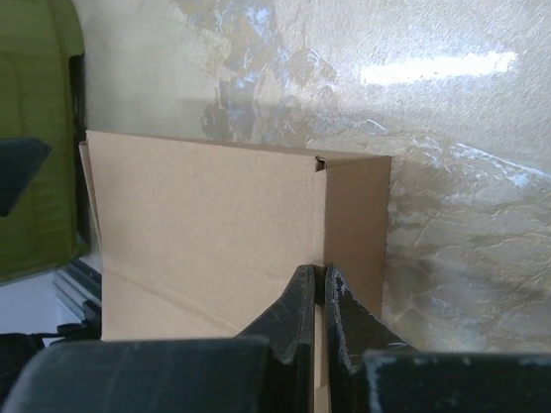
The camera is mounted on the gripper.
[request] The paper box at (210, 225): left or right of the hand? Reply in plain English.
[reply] The paper box at (210, 225) lies to the gripper's left.
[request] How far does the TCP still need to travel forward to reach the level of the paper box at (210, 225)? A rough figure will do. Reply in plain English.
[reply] Ignoring sideways offset, the paper box at (210, 225) is ahead of the fingertips along the gripper's pointing direction by 0.03 m.
